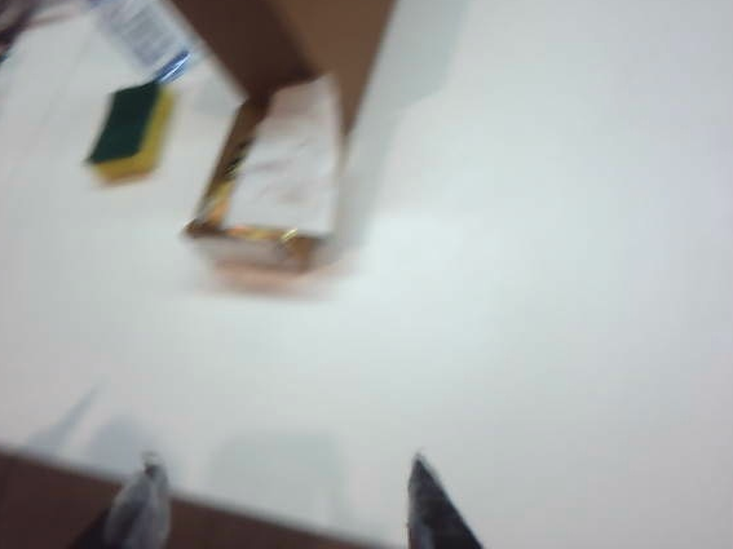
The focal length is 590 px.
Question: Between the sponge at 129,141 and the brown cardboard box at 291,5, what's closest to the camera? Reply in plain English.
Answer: From the camera's viewpoint, the closer of the sponge at 129,141 and the brown cardboard box at 291,5 is the brown cardboard box.

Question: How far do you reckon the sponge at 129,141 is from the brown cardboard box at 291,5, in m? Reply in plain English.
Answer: distance from the sponge at 129,141 to the brown cardboard box at 291,5 is roughly 0.273 metres

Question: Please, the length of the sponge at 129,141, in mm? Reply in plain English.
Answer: The estimated length of the sponge at 129,141 is 119 millimetres.

